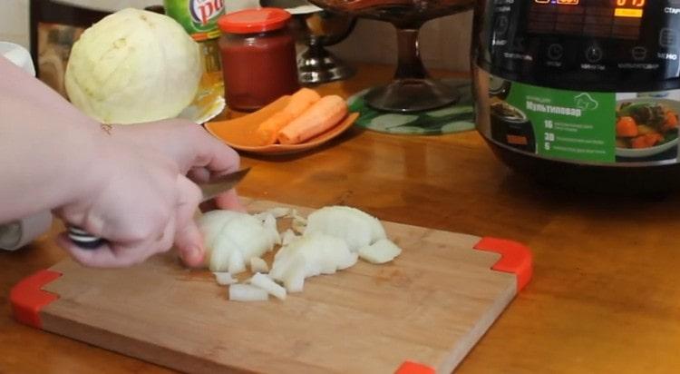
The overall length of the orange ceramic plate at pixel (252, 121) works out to 0.19 metres.
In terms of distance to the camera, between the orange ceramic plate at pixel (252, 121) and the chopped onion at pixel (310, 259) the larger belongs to the orange ceramic plate.
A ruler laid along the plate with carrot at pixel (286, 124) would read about 0.18 metres.
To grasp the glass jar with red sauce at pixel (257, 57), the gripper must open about 0.09 metres.
